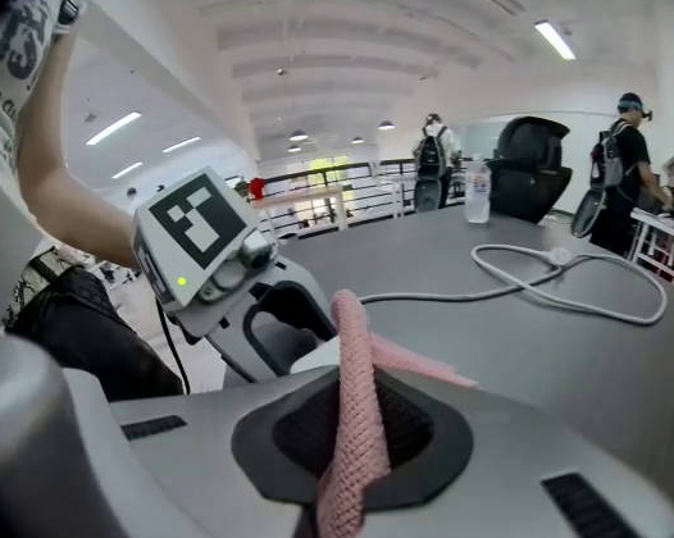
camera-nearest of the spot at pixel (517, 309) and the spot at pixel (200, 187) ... The spot at pixel (200, 187)
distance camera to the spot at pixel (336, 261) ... 407 mm
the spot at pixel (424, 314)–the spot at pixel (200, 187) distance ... 260 mm
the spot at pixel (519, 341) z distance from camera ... 149 mm
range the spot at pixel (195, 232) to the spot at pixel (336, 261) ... 308 mm
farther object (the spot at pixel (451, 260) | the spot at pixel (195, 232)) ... The spot at pixel (451, 260)
